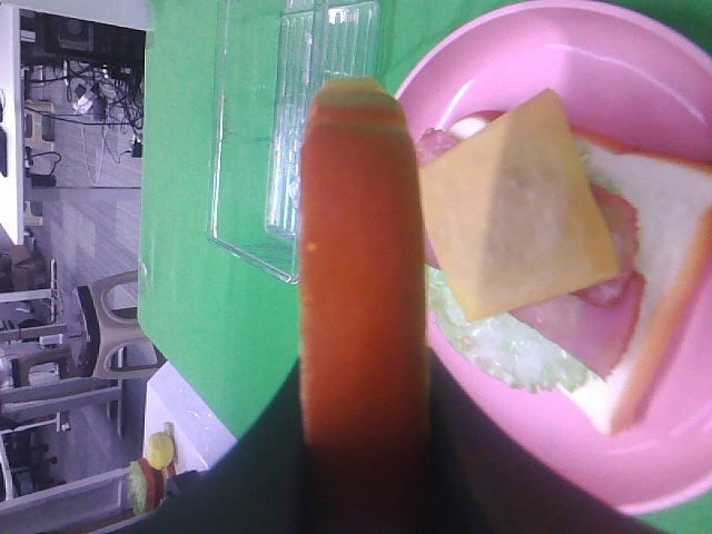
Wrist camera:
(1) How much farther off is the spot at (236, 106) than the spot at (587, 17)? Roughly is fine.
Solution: I'd say 274 mm.
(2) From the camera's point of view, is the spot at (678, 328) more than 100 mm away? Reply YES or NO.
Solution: YES
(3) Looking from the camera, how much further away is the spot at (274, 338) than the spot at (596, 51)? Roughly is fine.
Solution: That's about 242 mm.
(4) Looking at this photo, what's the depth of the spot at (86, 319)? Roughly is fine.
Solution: Roughly 2449 mm from the viewpoint.
